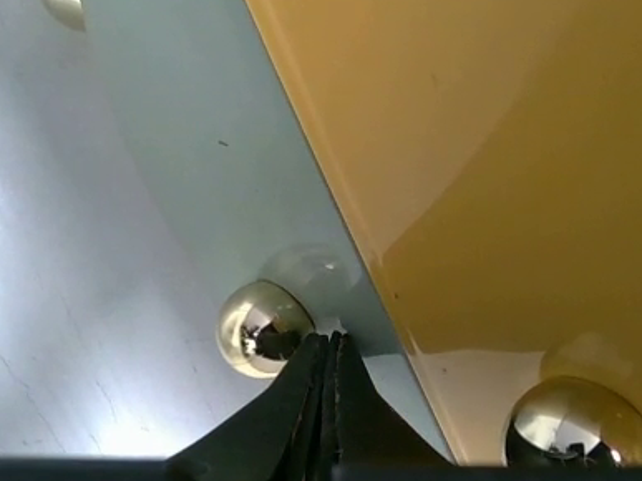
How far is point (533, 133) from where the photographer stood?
87 millimetres

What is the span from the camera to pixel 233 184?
0.131 meters

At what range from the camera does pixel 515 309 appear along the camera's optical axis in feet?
0.340

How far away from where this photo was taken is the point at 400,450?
3.22 inches

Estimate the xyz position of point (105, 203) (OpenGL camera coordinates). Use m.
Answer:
(-0.060, 0.010, -0.185)

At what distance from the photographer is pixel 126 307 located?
193mm

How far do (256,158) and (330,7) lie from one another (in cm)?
3.7

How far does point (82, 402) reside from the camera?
18.7cm

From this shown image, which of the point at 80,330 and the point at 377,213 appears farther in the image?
the point at 80,330

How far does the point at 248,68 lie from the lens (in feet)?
0.362

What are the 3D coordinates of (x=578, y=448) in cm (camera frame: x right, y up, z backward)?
(3.9, -3.1, -9.5)

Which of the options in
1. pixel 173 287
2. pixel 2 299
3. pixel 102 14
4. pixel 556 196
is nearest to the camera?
pixel 556 196

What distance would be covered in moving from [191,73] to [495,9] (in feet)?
0.193

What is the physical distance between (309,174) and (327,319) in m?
0.037

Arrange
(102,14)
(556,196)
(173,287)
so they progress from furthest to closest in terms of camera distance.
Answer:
(173,287) > (102,14) > (556,196)

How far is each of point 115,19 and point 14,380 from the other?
10.1cm

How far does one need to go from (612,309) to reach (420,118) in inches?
1.59

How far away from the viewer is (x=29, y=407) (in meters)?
0.177

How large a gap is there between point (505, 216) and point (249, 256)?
0.063 meters

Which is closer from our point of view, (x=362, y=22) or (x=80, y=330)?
(x=362, y=22)

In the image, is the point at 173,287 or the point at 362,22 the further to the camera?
the point at 173,287

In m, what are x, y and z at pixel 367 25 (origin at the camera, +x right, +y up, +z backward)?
(0.006, 0.030, -0.091)

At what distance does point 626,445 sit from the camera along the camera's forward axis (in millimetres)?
93
